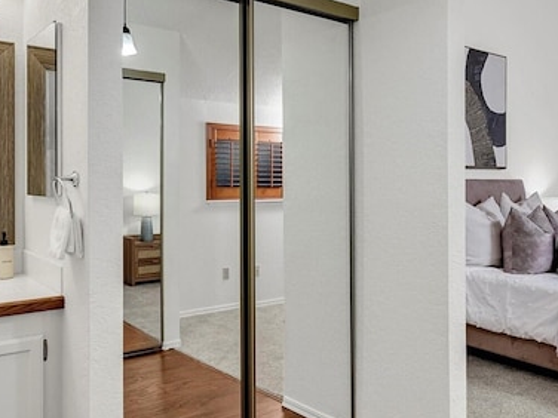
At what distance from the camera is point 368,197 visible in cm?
258

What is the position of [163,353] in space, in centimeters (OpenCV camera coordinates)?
(-48, 60, 223)

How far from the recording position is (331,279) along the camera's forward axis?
8.52ft

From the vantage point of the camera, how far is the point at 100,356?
180cm

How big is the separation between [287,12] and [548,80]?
3943mm

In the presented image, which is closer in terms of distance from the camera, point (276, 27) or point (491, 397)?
point (276, 27)

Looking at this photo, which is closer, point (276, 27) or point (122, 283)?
point (122, 283)

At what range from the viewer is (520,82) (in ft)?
16.8

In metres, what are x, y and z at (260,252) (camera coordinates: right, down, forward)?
(-0.08, 0.19, 2.37)

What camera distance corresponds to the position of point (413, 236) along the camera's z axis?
2.37 m

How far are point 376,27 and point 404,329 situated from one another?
4.49 feet

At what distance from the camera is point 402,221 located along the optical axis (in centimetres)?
242

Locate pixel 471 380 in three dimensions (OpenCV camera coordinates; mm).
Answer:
(1245, 1114, 3534)

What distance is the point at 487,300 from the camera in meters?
3.75

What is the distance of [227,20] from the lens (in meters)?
2.31

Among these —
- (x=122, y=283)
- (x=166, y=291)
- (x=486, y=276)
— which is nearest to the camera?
(x=122, y=283)

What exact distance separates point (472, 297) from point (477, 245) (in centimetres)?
43

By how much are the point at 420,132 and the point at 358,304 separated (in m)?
0.85

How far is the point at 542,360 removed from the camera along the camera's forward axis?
139 inches

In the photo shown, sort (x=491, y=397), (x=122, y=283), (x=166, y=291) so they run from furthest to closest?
(x=491, y=397) > (x=166, y=291) > (x=122, y=283)

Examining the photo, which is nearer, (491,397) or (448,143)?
(448,143)

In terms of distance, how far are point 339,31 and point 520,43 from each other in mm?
3193

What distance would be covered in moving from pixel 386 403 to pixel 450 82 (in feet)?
4.72
